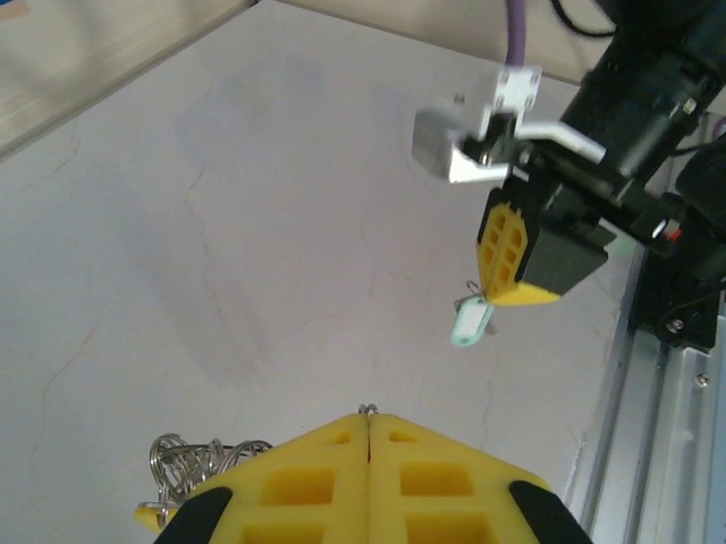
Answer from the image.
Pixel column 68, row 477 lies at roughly 333 mm from the camera.
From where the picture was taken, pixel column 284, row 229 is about 483 mm away.
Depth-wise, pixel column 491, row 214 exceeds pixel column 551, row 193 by 43 mm.
